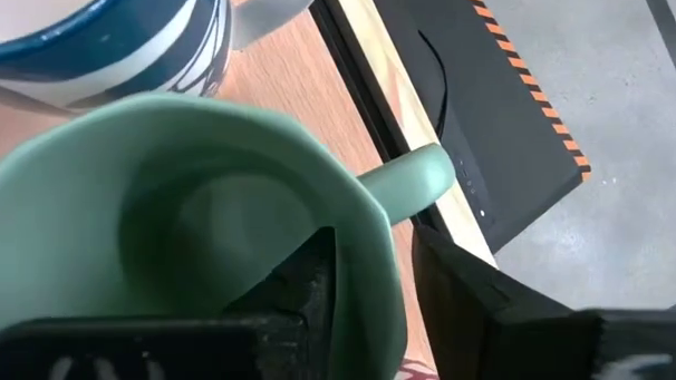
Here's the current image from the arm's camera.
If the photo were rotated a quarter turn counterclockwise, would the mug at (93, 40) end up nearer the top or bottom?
bottom
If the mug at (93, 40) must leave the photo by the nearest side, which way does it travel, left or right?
left
